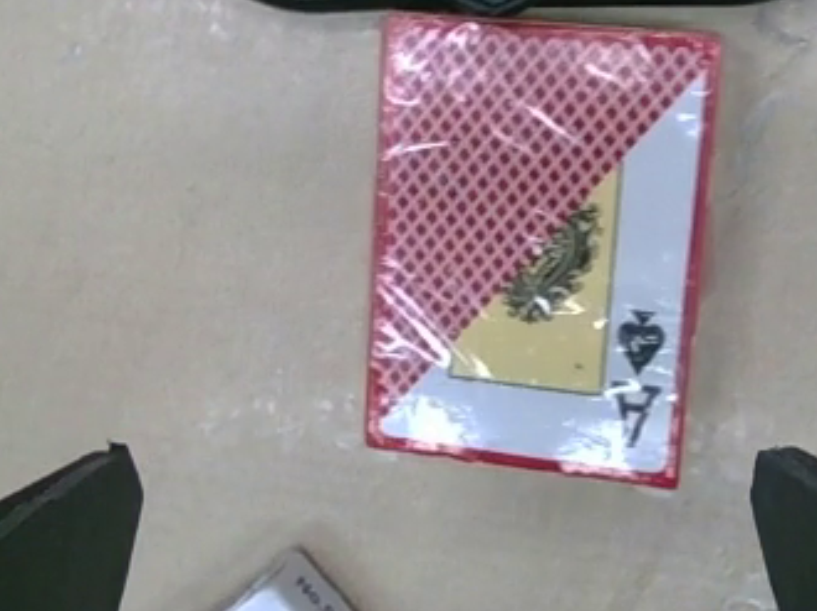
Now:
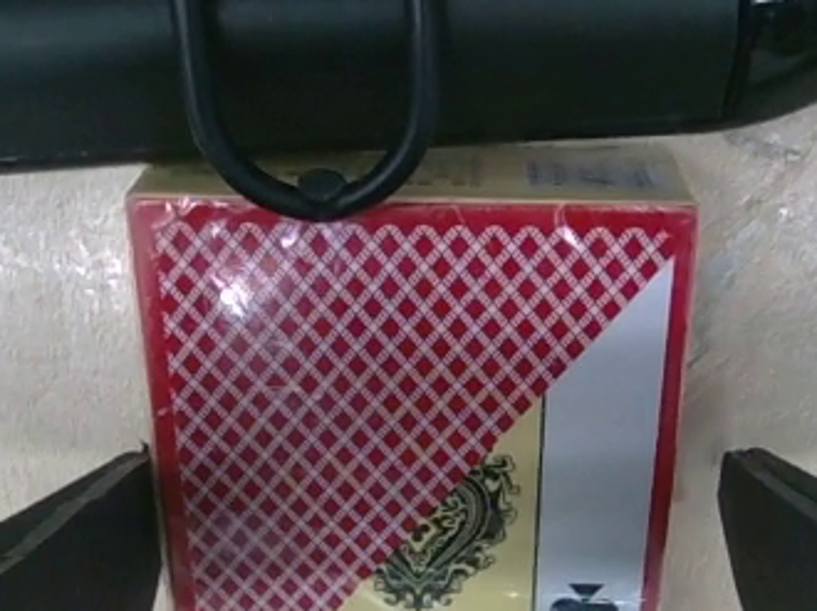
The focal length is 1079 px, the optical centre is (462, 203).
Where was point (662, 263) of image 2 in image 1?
[698, 73]
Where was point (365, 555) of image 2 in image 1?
[498, 275]
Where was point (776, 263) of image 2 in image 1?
[791, 120]
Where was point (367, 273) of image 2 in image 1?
[517, 68]
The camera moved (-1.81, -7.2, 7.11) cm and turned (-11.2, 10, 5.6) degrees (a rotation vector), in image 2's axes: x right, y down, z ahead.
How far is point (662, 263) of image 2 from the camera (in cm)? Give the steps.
Match in image 1: (698, 73)
Lens distortion: small
Without the rotation = (698, 73) rotated by (11.2, -10, -5.6) degrees = (487, -158)
Parallax in y = -158 - 263 = -421 px
Pixels from centre = -158 - 203 = -361 px
Depth = (focal length · move down - pixels from centre · move ahead) / parallax = (1079 · (-7.2) - (-361) · 7.11) / (-421) = (-7768.8 - (-2566.71)) / (-421) = -5202.09 / (-421) = 12.4 cm
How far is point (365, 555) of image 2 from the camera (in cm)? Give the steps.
Match in image 1: (498, 275)
Lens distortion: small
Without the rotation = (498, 275) rotated by (11.2, -10, -5.6) degrees = (304, 68)
Parallax in y = 68 - 555 = -487 px
Pixels from centre = 68 - 203 = -135 px
Depth = (focal length · move down - pixels from centre · move ahead) / parallax = (1079 · (-7.2) - (-135) · 7.11) / (-487) = (-7768.8 - (-959.85)) / (-487) = -6808.95 / (-487) = 14.0 cm
